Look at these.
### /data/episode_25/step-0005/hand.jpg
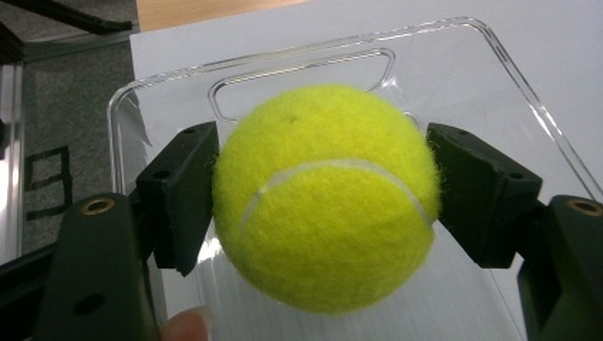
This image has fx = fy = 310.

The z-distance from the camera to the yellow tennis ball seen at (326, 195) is 3 inches.
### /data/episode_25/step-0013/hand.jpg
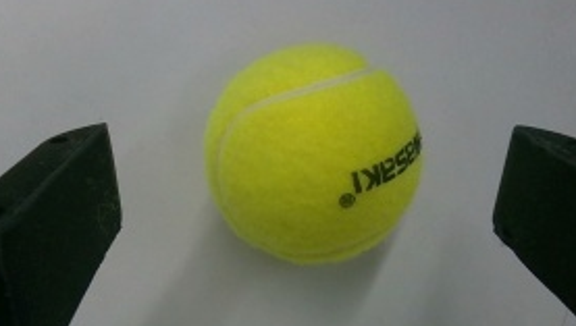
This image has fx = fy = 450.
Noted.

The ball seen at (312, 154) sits 4 inches from the camera.
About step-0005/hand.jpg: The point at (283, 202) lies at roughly 3 inches from the camera.
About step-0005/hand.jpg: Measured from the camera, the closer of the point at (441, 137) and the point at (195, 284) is the point at (441, 137).
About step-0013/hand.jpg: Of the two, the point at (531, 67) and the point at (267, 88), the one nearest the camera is the point at (267, 88).
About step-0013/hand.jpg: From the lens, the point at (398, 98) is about 5 inches away.
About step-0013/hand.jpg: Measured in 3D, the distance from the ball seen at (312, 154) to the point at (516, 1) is 7 inches.
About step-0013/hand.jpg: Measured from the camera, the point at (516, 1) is 9 inches away.
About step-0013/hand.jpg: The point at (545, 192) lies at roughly 3 inches from the camera.
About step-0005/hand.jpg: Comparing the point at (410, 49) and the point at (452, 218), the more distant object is the point at (410, 49).
